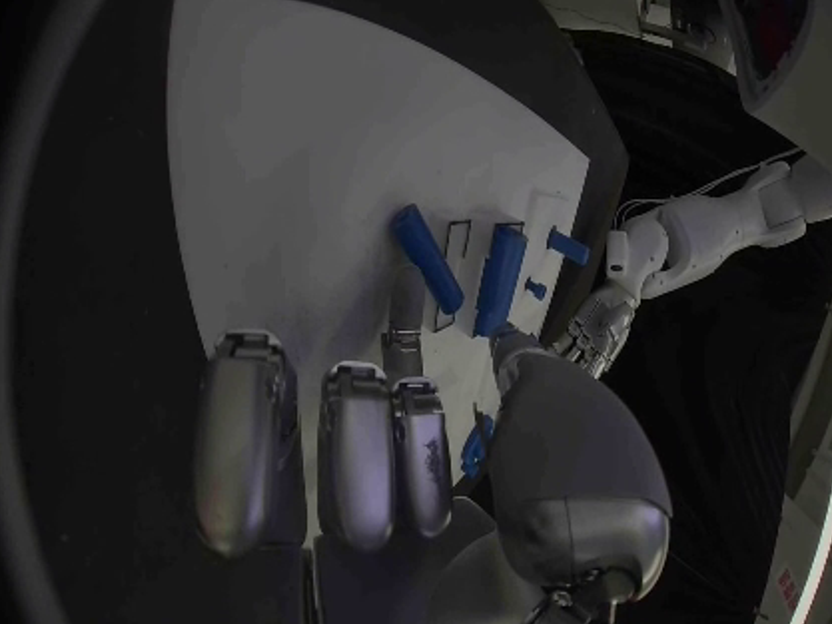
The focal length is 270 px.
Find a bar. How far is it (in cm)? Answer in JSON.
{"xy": [425, 258], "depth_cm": 13.0}
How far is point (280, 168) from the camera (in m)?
0.076
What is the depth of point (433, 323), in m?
0.165
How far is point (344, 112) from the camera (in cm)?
8.4
